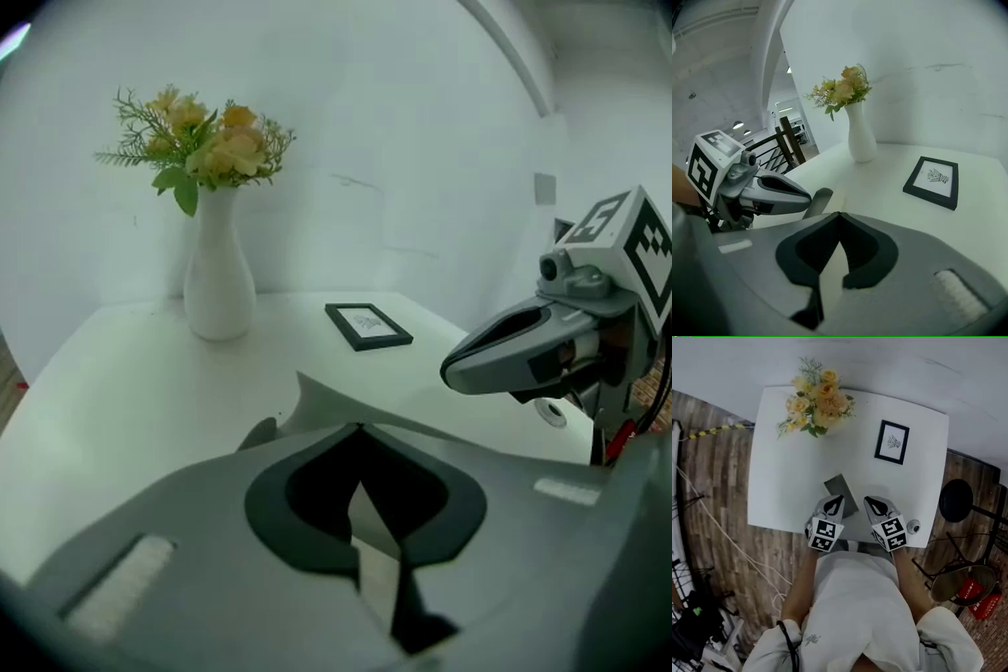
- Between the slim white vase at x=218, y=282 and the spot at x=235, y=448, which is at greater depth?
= slim white vase at x=218, y=282
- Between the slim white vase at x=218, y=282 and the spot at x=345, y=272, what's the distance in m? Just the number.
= 0.354
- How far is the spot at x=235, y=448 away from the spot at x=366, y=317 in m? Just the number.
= 0.305
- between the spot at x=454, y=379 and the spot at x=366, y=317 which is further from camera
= spot at x=366, y=317
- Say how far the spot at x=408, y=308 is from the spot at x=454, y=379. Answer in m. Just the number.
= 0.401
